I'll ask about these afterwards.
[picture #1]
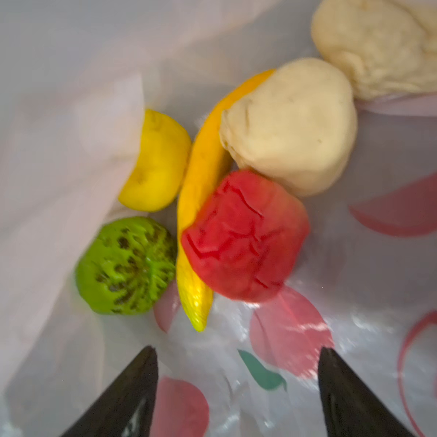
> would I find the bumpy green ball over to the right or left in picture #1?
left
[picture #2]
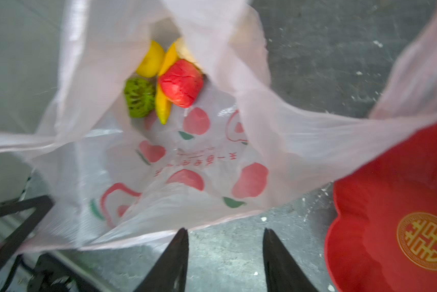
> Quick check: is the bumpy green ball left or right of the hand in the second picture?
left
